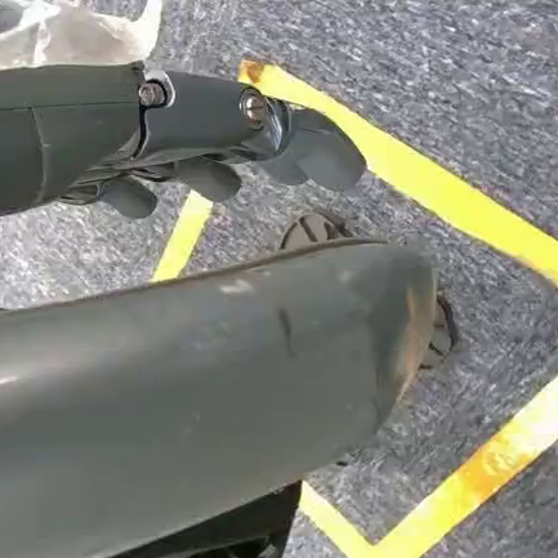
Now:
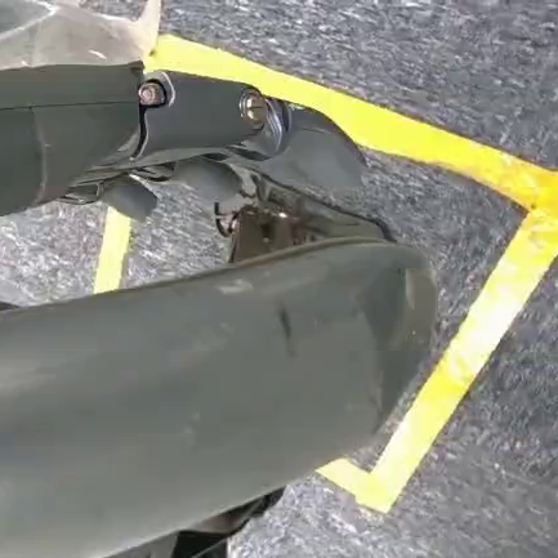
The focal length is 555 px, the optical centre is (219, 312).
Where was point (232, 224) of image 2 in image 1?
hidden
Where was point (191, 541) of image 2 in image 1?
out of view
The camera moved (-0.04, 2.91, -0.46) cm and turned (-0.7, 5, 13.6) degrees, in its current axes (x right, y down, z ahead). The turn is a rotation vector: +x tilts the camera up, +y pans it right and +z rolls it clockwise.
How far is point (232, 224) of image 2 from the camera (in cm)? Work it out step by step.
Match in image 1: hidden, so can't triangulate
Estimated depth ≈ 61.6 cm
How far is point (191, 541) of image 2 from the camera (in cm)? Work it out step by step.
Match in image 1: out of view, so can't triangulate
Estimated depth ≈ 28.2 cm
